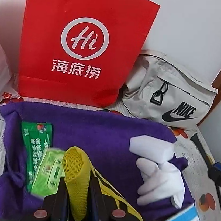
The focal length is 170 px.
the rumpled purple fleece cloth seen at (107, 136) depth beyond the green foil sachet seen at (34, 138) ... 0.084 metres
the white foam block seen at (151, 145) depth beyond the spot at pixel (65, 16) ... 0.069 metres
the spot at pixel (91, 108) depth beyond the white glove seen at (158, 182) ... 0.161 metres
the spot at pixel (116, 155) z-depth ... 0.311 metres
